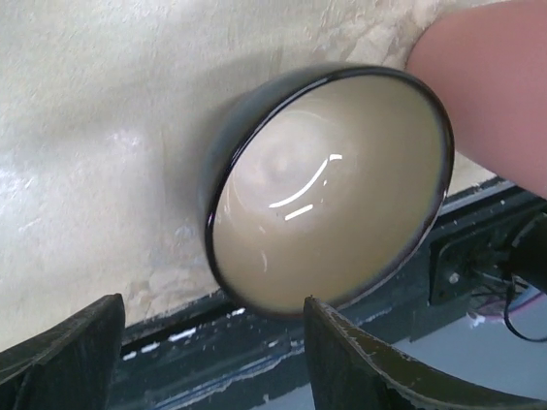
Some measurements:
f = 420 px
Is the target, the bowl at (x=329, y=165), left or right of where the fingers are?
Right.
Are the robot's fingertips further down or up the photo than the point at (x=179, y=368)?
Up.
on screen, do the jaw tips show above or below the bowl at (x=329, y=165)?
Below.
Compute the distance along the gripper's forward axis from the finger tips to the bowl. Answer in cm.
Approx. 11.8cm.
